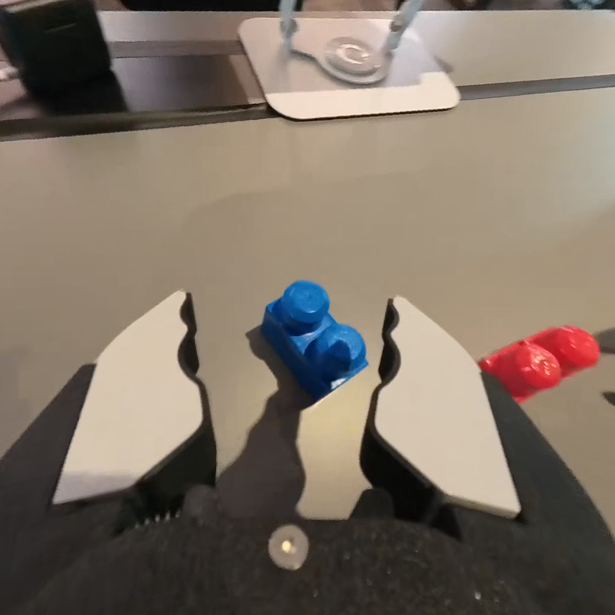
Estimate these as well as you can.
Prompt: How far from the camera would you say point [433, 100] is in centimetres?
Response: 38.5 centimetres.

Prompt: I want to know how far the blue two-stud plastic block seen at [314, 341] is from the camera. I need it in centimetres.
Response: 18.8 centimetres.

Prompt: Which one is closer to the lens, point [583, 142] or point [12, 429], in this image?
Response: Point [12, 429].

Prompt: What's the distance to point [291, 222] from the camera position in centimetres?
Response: 27.7 centimetres.

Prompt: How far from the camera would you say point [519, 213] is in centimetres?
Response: 33.6 centimetres.

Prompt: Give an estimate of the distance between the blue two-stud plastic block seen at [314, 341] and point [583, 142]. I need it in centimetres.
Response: 44.3 centimetres.

